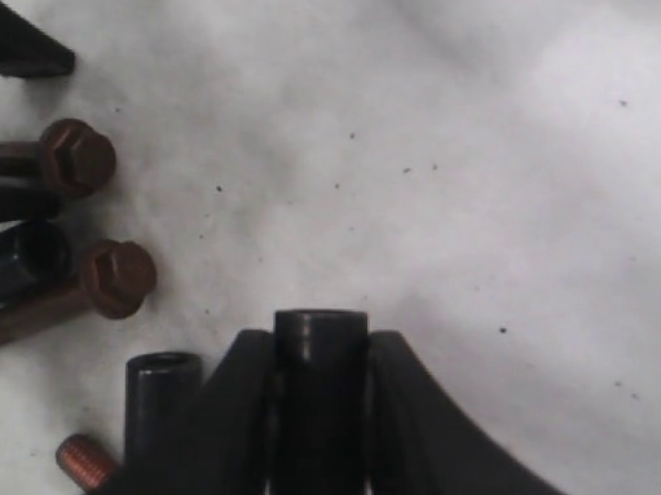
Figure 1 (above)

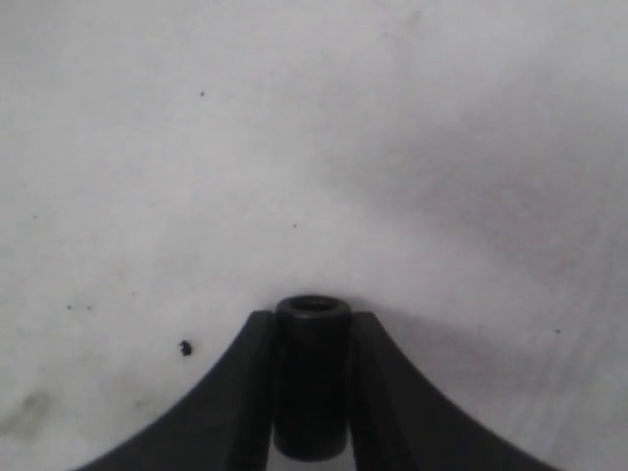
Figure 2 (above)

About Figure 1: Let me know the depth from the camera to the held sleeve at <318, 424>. Its depth is about 109 mm.
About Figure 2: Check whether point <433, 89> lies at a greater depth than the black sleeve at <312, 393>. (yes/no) Yes.
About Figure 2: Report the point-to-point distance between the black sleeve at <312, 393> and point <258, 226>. Straight line: 46 mm.
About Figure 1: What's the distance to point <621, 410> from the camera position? Roughly 137 mm.
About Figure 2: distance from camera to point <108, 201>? 129 mm, roughly.
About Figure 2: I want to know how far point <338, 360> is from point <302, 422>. Somewhere around 15 mm.
